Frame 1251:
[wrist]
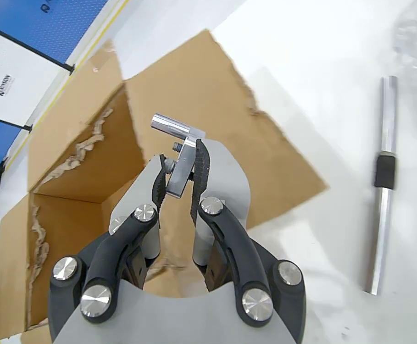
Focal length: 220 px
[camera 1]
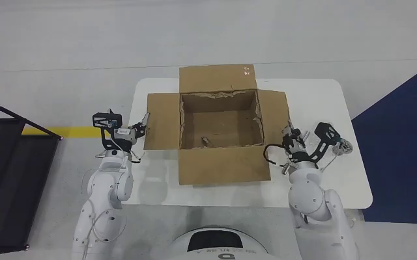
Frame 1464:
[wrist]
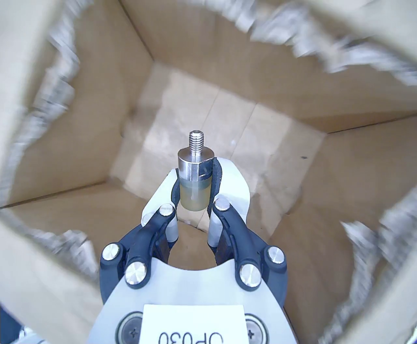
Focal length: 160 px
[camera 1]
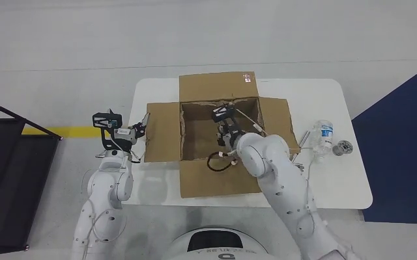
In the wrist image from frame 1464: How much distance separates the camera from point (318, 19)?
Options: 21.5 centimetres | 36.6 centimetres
21.5 centimetres
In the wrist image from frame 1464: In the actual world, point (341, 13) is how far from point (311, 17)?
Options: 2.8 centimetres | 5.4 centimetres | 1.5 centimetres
5.4 centimetres
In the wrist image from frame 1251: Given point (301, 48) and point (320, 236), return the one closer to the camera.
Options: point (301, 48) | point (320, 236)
point (320, 236)
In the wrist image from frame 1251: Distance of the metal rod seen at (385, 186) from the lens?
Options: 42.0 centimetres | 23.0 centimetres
23.0 centimetres
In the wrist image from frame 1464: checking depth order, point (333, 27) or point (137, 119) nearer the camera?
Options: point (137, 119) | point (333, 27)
point (333, 27)
